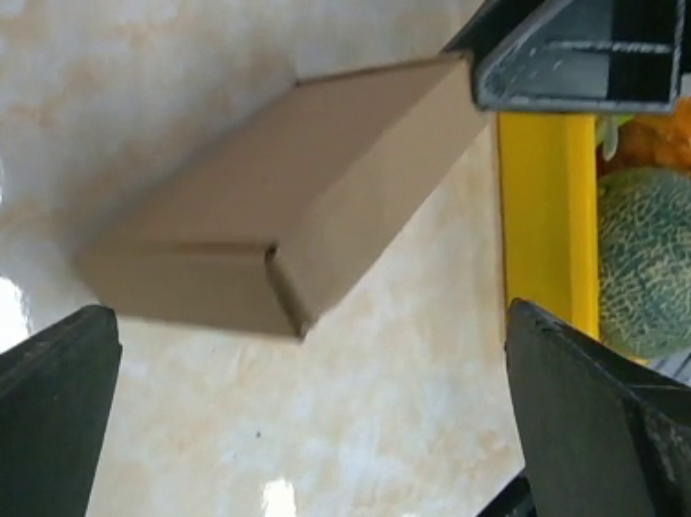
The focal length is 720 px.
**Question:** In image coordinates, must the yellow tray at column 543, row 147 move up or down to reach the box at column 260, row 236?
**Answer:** down

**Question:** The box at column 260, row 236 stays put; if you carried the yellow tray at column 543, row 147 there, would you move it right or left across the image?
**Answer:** left

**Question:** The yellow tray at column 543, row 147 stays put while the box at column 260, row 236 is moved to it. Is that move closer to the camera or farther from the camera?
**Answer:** farther

